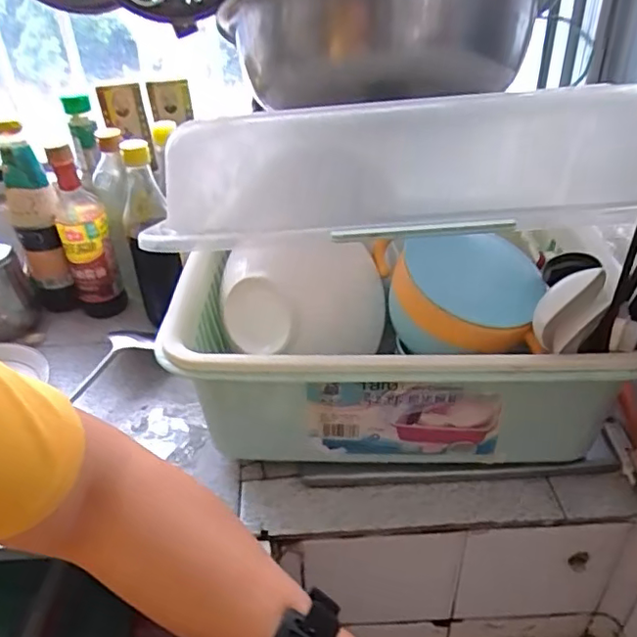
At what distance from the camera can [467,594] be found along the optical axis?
1.908 feet

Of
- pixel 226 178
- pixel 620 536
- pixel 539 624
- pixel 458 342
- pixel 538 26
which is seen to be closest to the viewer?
pixel 226 178

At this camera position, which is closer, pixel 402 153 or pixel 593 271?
pixel 593 271

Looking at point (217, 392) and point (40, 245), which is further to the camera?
point (40, 245)

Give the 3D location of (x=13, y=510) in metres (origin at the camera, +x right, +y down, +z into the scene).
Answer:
(-0.143, 0.090, 0.263)

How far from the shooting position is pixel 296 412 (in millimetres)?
512

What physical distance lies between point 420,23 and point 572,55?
0.401 meters

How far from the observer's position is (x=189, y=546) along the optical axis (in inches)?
12.83

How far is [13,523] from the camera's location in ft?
0.872

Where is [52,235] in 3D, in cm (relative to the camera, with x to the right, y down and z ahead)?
(-34.9, -10.9, 73.9)

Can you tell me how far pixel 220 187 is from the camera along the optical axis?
41.4 cm

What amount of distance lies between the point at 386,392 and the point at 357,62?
0.966 feet

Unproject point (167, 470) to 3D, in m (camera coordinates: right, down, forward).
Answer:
(-0.091, 0.091, 0.341)

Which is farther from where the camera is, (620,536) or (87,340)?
(87,340)

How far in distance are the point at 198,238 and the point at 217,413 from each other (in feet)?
0.630

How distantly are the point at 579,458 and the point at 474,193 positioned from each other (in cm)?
27.2

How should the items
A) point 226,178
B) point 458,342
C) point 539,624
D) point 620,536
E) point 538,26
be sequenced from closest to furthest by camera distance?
point 226,178 < point 458,342 < point 620,536 < point 539,624 < point 538,26

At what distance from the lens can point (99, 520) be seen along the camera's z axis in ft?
1.035

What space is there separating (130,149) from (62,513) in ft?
1.510

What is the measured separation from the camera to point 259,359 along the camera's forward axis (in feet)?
1.498

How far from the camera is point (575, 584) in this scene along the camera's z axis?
575 millimetres

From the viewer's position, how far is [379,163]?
20.61 inches

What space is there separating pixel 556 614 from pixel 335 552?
270 mm
